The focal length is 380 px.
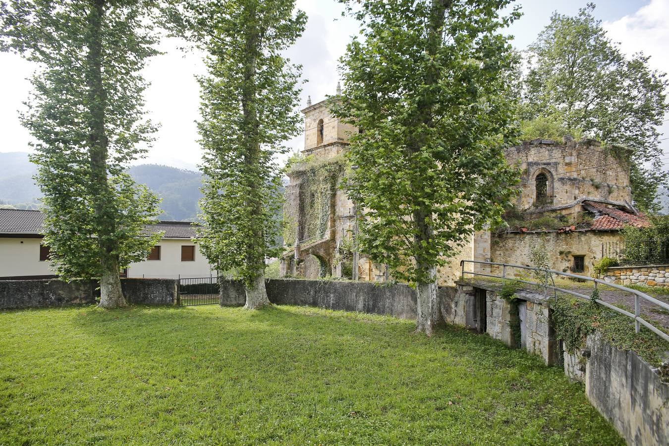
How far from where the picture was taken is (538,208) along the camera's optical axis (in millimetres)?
20109

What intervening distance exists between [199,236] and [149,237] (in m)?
2.40

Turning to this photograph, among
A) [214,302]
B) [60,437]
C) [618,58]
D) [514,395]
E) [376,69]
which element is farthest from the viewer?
[618,58]

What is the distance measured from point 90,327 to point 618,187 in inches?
1017

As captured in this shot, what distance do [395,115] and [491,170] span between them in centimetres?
295

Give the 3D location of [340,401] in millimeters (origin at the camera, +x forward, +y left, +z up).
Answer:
(6125, -100, -2863)

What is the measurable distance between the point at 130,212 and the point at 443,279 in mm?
13837

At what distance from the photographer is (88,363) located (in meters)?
7.84

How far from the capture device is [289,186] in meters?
32.4

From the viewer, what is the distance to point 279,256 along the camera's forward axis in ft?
50.5

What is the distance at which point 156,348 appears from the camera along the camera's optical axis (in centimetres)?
904

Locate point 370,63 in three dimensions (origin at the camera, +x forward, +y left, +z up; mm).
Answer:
(9961, -939, 4176)

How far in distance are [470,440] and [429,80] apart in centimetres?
843

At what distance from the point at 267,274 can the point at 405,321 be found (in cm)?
1597

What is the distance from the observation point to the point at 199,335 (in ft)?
34.2

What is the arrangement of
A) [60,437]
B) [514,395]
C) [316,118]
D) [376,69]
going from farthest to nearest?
1. [316,118]
2. [376,69]
3. [514,395]
4. [60,437]

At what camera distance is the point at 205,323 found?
12.1 meters

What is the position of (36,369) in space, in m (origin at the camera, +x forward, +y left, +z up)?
(7.36, 5.74, -2.83)

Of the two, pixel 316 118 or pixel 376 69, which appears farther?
pixel 316 118

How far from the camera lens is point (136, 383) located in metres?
6.75

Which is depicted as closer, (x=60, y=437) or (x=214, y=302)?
(x=60, y=437)

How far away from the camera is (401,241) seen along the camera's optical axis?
1041 cm

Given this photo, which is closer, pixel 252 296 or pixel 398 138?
pixel 398 138
